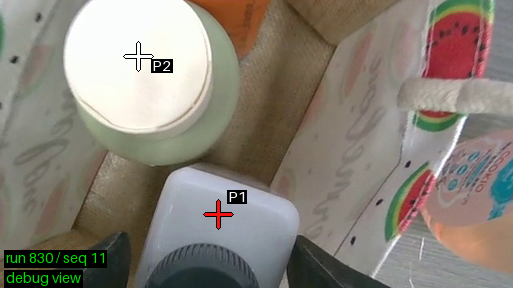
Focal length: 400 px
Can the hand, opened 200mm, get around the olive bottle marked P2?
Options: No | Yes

Yes

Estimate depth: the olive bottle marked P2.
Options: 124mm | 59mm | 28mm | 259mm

124mm

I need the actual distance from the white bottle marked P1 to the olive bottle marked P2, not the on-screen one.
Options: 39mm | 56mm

56mm

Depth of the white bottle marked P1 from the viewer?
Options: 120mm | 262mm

120mm

